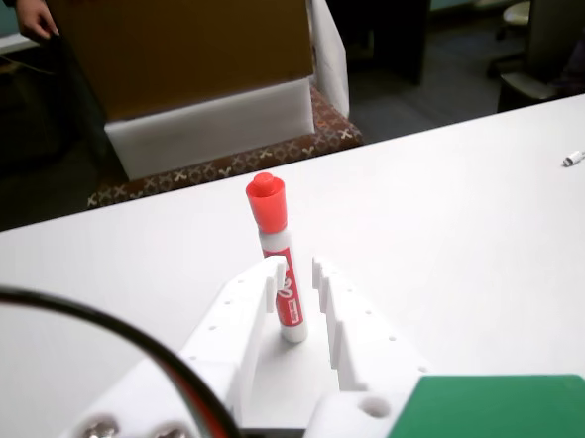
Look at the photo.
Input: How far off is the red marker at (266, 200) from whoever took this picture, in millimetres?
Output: 137 mm.
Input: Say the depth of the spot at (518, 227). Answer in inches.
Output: 10.3 in.
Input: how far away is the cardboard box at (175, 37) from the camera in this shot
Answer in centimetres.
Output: 56.0 cm.
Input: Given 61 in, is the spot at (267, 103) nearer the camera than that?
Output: Yes.
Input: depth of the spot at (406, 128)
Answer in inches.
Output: 74.9 in.
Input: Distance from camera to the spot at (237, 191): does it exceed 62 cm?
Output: No.
